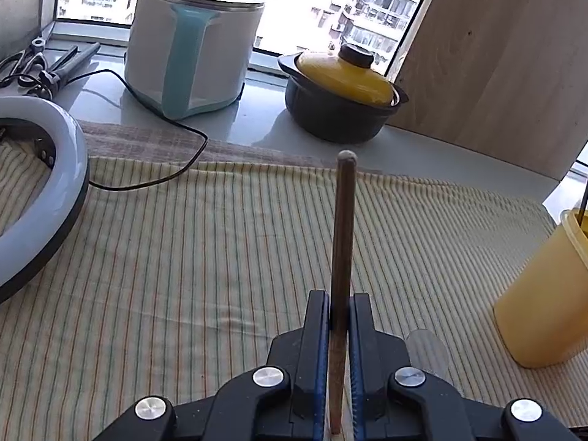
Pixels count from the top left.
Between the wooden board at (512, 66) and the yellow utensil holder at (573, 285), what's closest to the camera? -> the yellow utensil holder
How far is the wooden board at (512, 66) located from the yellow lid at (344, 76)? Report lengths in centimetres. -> 35.3 cm
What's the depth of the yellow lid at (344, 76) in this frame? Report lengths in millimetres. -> 470 mm
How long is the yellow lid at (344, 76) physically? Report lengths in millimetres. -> 131 mm
